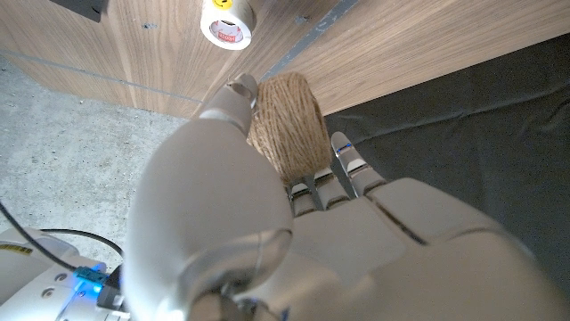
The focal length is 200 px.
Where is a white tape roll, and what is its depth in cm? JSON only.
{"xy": [228, 17], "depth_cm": 23.8}
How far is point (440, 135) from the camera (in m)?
0.36
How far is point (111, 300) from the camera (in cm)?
18.2
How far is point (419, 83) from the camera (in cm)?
40.4
